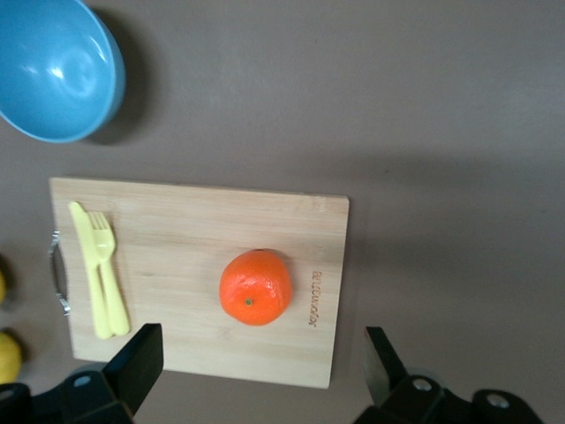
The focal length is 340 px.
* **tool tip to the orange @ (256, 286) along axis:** 16.6 cm.
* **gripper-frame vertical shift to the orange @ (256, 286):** Down by 2.1 cm.
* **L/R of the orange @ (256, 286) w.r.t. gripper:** Left.
